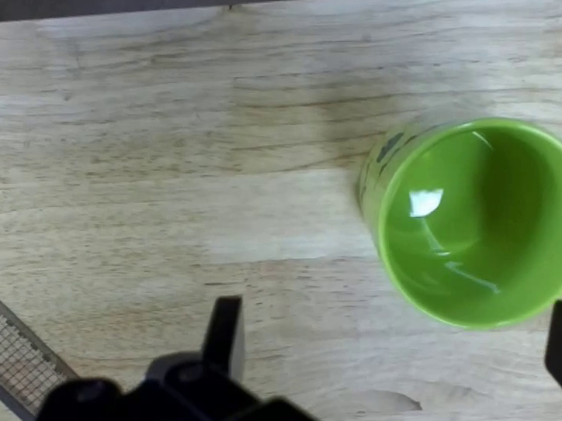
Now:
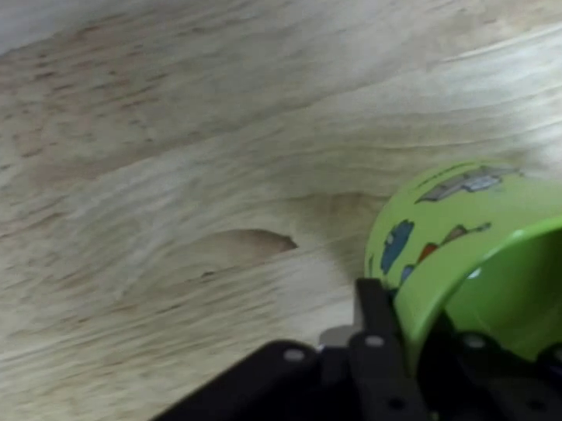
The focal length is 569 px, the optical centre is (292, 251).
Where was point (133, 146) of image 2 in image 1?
[342, 329]
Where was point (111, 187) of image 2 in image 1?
[320, 348]
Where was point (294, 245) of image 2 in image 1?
[420, 408]
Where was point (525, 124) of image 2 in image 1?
out of view
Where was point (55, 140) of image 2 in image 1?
[296, 314]
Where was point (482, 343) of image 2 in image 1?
on the gripper
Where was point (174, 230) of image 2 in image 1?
[349, 382]
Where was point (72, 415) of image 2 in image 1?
out of view
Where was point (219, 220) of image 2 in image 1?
[379, 383]
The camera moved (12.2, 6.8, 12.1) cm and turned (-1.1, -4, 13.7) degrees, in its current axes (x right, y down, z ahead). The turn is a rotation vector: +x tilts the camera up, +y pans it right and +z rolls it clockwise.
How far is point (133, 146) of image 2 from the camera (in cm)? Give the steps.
Same point in image 1: (342, 329)
Lens distortion: small
With the camera's turn undone = (342, 329) rotated by (1.1, 4, -13.7) degrees = (398, 300)
Parallax in x = 398 - 133 = 265 px
Pixels from centre = 398 - 292 = 106 px
Depth = (focal length * move right - pixels from centre * move ahead) / parallax = (569 * 12.2 - 106 * 12.1) / 265 = (6941.8 - 1282.6) / 265 = 5659.2 / 265 = 21.4 cm
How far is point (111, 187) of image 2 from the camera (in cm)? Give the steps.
Same point in image 1: (320, 348)
Lens distortion: small
With the camera's turn undone = (320, 348) rotated by (1.1, 4, -13.7) degrees = (381, 323)
Parallax in x = 381 - 111 = 270 px
Pixels from centre = 381 - 292 = 89 px
Depth = (focal length * move right - pixels from centre * move ahead) / parallax = (569 * 12.2 - 89 * 12.1) / 270 = (6941.8 - 1076.9) / 270 = 5864.9 / 270 = 21.7 cm
